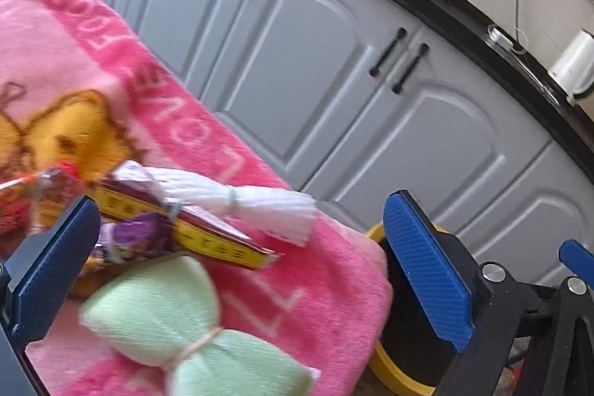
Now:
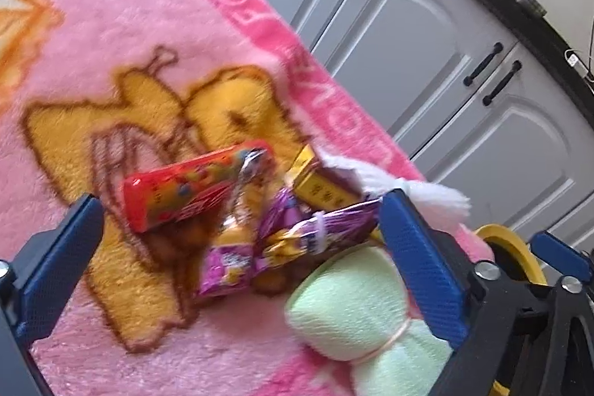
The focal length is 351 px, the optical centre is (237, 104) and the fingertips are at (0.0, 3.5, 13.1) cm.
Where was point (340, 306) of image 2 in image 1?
[128, 313]
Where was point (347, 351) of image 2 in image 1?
[146, 357]
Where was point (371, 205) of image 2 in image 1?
[151, 216]
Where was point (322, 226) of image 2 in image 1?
[110, 237]
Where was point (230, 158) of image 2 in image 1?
[32, 178]
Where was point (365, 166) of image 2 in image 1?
[188, 176]
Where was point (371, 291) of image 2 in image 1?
[165, 300]
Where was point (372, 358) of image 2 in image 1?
[174, 366]
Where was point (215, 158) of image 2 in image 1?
[23, 178]
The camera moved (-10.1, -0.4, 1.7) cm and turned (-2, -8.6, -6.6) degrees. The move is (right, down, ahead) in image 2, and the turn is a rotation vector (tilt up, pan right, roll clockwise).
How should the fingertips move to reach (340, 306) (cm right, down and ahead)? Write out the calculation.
Match in image 1: (128, 313)
Lens distortion: too large to triangulate
Depth ≈ 15.6 cm
Right of the camera ≈ 5.4 cm
Down from the camera ≈ 10.6 cm
Offset = (right, down, depth) - fingertips = (5.4, 10.6, 15.6) - (0.0, 3.5, 13.1) = (5.4, 7.1, 2.5) cm
Would the fingertips close on that exact spot? no
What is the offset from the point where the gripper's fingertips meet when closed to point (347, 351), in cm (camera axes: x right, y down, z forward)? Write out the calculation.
Match in image 1: (146, 357)
Lens distortion: too large to triangulate
Depth ≈ 14.3 cm
Right of the camera ≈ 5.8 cm
Down from the camera ≈ 13.0 cm
Offset = (right, down, depth) - fingertips = (5.8, 13.0, 14.3) - (0.0, 3.5, 13.1) = (5.8, 9.5, 1.2) cm
Would the fingertips close on that exact spot? no
